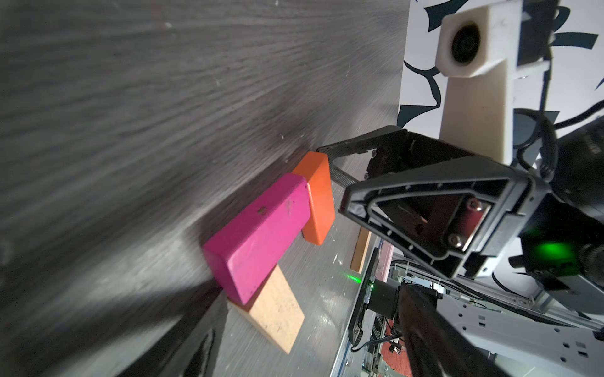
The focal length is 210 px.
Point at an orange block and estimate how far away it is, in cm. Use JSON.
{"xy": [313, 166], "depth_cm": 12.5}
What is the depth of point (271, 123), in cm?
10.4
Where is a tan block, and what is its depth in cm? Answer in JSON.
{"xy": [273, 312], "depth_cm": 11.2}
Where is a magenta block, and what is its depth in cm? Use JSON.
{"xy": [244, 250], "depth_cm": 8.2}
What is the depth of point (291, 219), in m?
0.11
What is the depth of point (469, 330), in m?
0.35
